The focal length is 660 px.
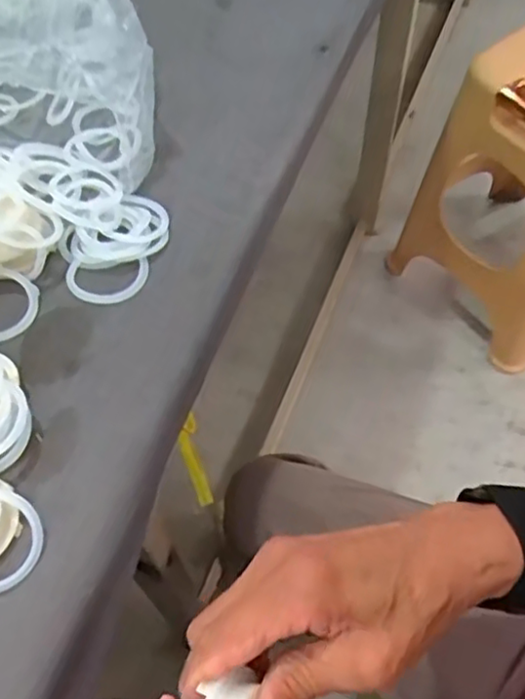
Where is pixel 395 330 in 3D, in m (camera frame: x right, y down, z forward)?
(0.270, -0.037, 1.350)

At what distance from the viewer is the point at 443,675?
1.586 ft

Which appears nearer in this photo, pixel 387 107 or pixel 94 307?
pixel 94 307

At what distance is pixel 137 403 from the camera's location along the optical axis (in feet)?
1.38

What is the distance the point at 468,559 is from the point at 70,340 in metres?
0.29

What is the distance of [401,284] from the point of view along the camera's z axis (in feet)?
4.57

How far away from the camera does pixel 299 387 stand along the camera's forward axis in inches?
49.62

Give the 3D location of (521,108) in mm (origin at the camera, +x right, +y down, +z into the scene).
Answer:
(371, -345, 967)

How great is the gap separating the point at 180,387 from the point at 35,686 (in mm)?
192

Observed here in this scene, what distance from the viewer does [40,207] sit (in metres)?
0.49

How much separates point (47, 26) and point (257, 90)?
219mm

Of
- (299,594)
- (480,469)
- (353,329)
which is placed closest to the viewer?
(299,594)

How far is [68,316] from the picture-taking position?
0.47 m

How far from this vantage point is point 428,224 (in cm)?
126.8

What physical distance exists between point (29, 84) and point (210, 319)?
337 millimetres

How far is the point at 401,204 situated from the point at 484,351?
414 mm

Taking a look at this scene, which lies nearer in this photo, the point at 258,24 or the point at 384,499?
the point at 384,499

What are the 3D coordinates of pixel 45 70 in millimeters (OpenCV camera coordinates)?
(-203, -261, 609)

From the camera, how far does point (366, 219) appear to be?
1425 millimetres

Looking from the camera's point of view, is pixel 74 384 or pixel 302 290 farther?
pixel 302 290

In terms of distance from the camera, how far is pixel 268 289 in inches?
53.19

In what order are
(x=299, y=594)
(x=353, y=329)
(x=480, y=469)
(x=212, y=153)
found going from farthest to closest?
(x=353, y=329)
(x=480, y=469)
(x=212, y=153)
(x=299, y=594)

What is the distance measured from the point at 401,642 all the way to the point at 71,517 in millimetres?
199
